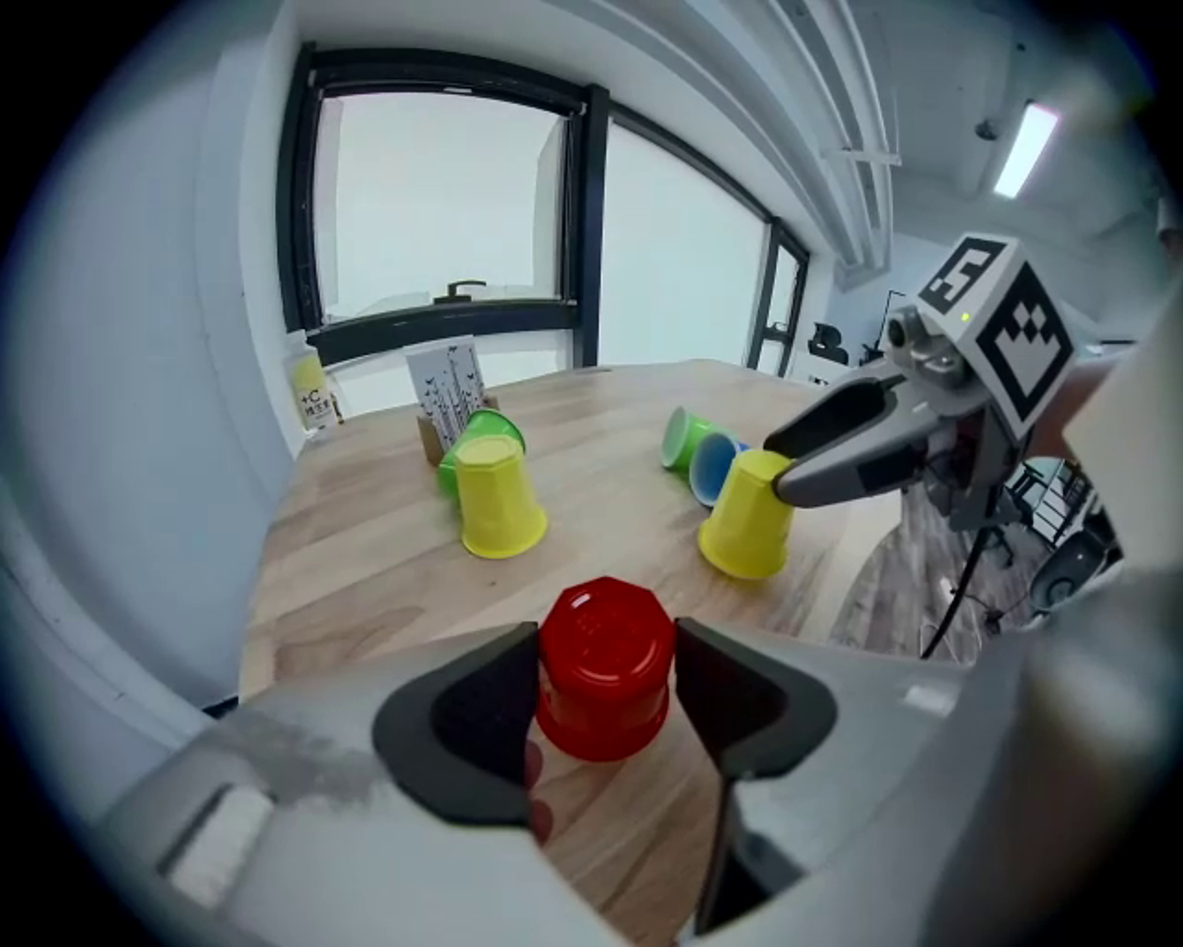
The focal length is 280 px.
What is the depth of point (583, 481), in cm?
29.9
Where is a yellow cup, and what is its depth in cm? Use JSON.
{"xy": [745, 533], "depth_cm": 17.7}
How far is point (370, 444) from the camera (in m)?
0.363
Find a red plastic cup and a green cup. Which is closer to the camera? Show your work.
Red plastic cup: at (605, 639), depth ≈ 9.7 cm
Green cup: at (688, 430), depth ≈ 28.5 cm
Comparison: 9.7 < 28.5
Closer to the camera: red plastic cup
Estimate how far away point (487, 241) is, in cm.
69.6
